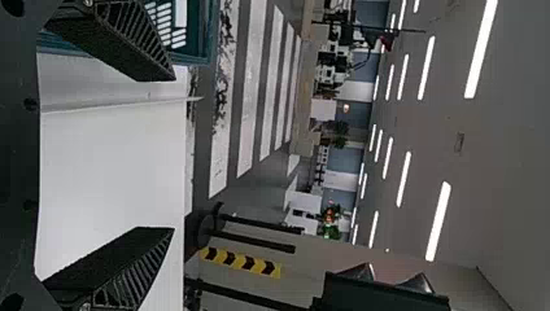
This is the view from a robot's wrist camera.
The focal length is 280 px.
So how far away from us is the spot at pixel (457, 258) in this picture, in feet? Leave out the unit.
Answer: 11
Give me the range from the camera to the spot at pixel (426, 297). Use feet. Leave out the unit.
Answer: 5
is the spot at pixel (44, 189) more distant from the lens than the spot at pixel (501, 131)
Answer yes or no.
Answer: no
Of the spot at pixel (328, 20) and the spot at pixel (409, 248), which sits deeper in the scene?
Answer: spot at pixel (328, 20)
